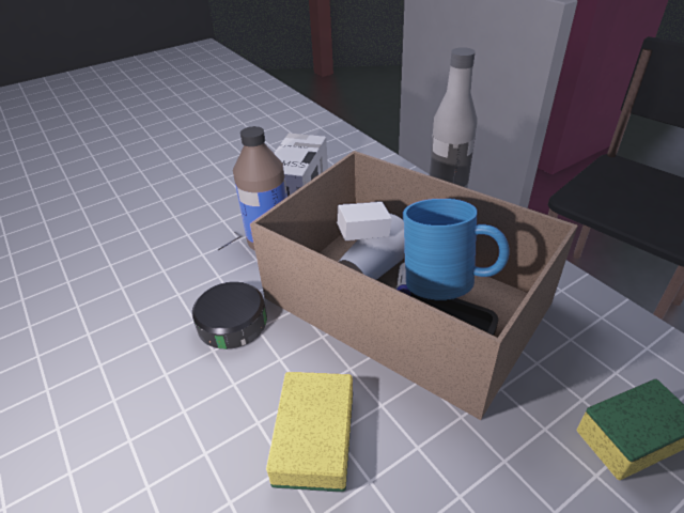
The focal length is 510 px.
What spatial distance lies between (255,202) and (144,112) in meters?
0.58

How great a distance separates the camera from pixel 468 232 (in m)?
0.54

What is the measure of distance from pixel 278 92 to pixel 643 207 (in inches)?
44.80

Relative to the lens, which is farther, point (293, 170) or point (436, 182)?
point (293, 170)

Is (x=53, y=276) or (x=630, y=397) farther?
(x=53, y=276)

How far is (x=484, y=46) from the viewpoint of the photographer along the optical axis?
1682 millimetres

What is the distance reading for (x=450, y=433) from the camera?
502 millimetres

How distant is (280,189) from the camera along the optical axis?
67.3cm

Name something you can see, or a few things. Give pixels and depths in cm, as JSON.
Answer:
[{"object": "mug", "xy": [446, 248], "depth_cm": 53.6}, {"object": "block", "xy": [363, 220], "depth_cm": 61.1}, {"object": "sponge", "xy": [312, 433], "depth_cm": 47.1}, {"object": "can", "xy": [230, 315], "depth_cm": 58.6}]

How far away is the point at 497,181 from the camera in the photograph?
1876 millimetres

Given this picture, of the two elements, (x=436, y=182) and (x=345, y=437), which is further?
(x=436, y=182)

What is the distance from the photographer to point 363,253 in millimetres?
621

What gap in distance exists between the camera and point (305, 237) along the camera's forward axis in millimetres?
671

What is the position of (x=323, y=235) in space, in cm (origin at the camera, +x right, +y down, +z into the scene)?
(-2.6, -2.9, 70.6)

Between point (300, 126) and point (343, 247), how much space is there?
15.57 inches

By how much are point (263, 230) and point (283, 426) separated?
8.33 inches

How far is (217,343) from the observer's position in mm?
583

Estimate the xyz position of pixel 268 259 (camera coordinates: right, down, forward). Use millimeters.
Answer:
(-85, 3, 594)
